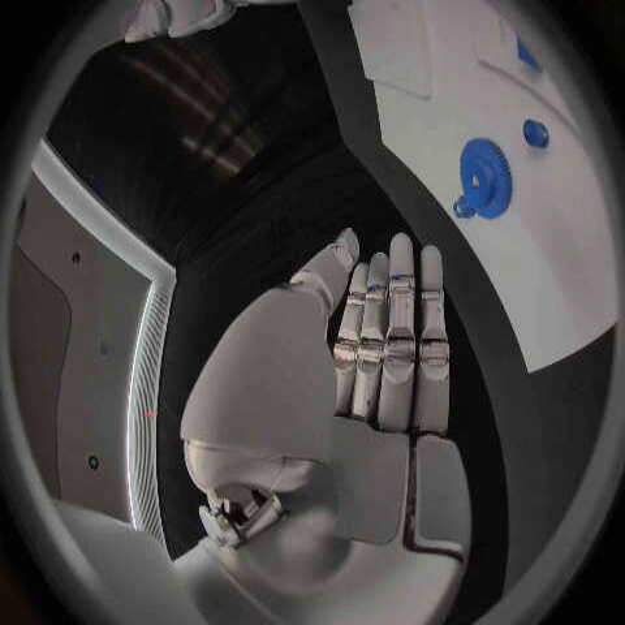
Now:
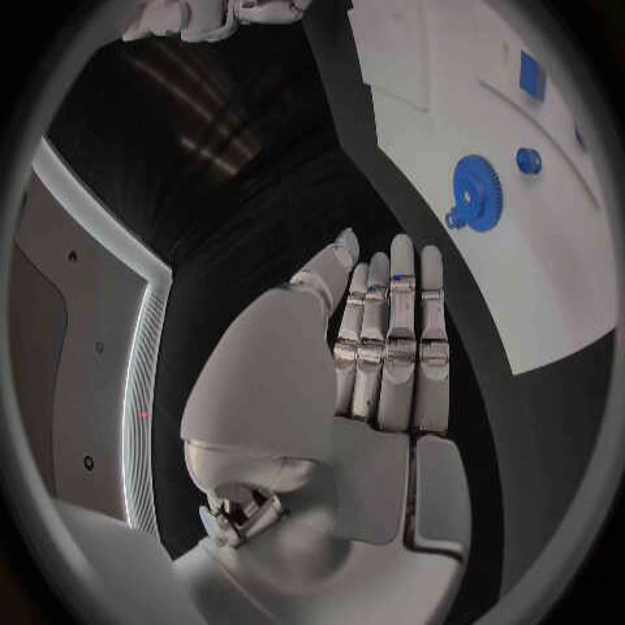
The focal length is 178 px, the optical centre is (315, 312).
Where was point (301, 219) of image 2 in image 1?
[304, 217]
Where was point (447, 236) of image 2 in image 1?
[455, 227]
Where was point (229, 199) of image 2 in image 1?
[231, 198]
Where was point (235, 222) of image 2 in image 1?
[237, 221]
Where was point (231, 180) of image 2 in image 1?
[233, 179]
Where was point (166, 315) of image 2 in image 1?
[169, 315]
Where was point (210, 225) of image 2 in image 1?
[212, 225]
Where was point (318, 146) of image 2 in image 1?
[320, 144]
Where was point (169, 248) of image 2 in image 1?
[173, 247]
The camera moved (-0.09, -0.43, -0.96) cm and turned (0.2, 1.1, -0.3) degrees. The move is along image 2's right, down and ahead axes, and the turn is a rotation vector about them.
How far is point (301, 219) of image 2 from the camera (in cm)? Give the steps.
Same point in image 1: (304, 217)
Lens distortion: too large to triangulate
Depth ~ 99.2 cm
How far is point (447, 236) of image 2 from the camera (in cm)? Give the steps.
Same point in image 1: (455, 227)
Lens distortion: too large to triangulate
Depth ~ 20.2 cm
